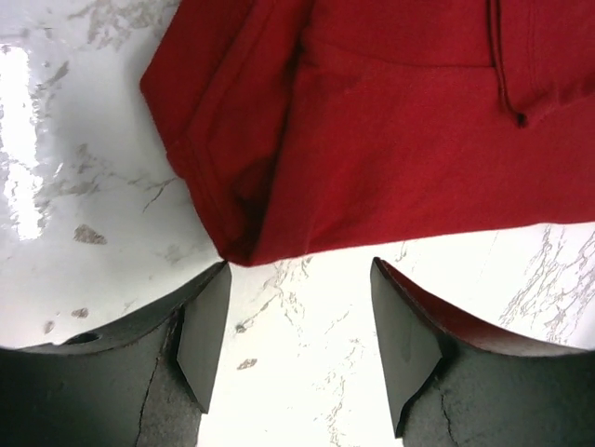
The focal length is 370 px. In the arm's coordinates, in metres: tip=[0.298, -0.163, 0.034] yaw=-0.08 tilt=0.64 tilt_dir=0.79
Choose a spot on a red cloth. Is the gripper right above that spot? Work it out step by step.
Red cloth: at (325, 125)
Where the gripper would land: (289, 260)
Error right in the picture ~ 0.017 m
Error up in the picture ~ 0.056 m
Picture right, in the arm's axes = (cos(yaw), sin(yaw)) = (cos(-0.08), sin(-0.08)) = (0.997, -0.080)
Picture up, in the arm's axes = (-sin(yaw), cos(yaw)) = (0.080, 0.997)
Move = error right * picture right + error up * picture up = 0.017 * (0.997, -0.080) + 0.056 * (0.080, 0.997) = (0.021, 0.054) m
Goal = tip + move = (0.298, -0.163) + (0.021, 0.054) = (0.319, -0.109) m
Distance to move = sqrt(0.021**2 + 0.054**2) = 0.058 m
Lined up (within 0.02 m)? 0.058 >= 0.02, so no
